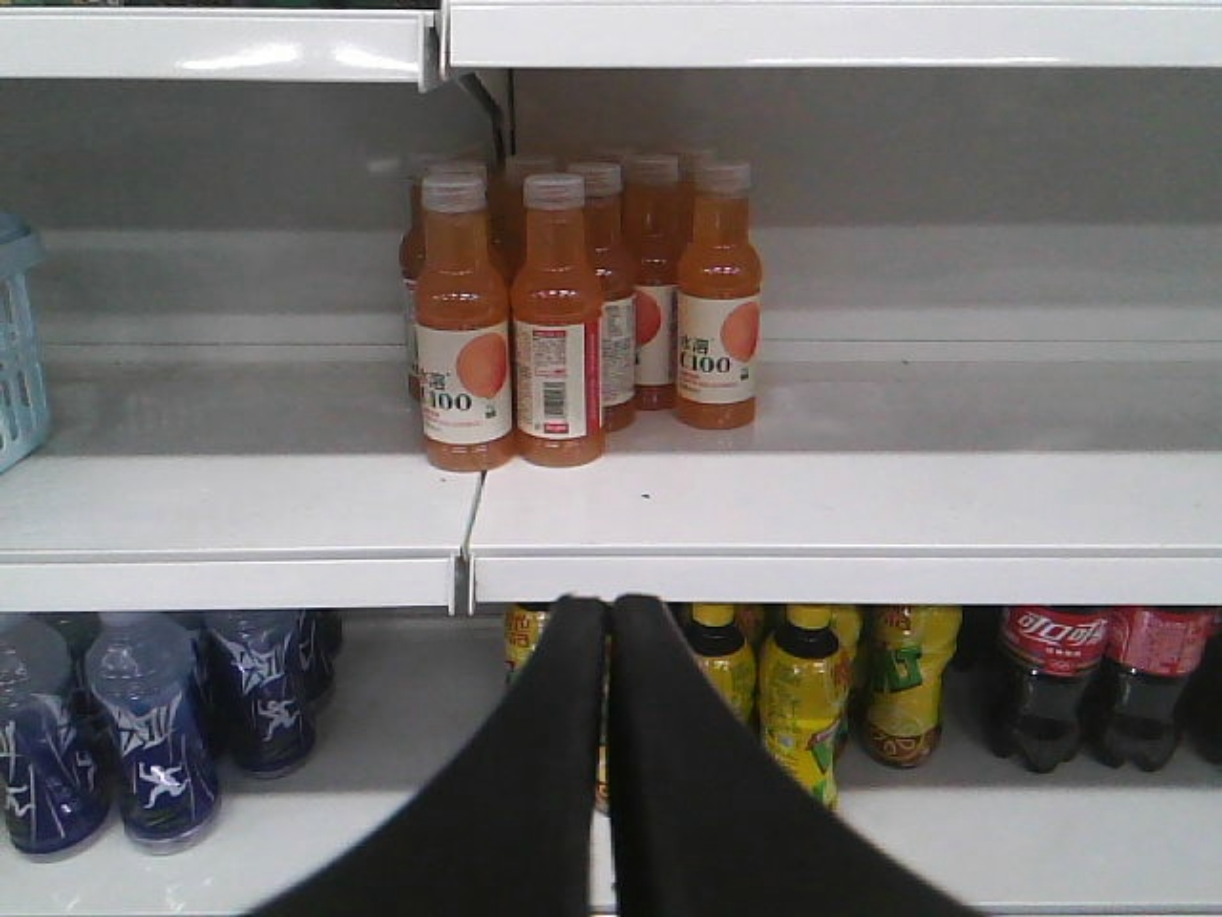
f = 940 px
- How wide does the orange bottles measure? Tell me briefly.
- The orange bottles measures 0.058 metres across.
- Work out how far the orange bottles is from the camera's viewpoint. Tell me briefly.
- The orange bottles has a depth from the camera of 0.625 metres.
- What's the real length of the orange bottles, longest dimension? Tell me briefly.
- Lengthwise, the orange bottles comes in at around 0.200 metres.
